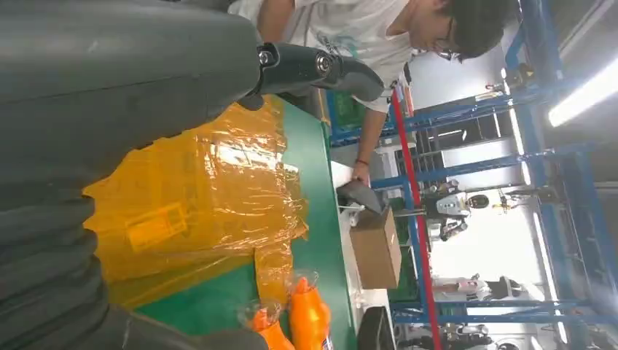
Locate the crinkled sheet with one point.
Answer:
(197, 205)

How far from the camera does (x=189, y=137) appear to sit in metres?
0.40
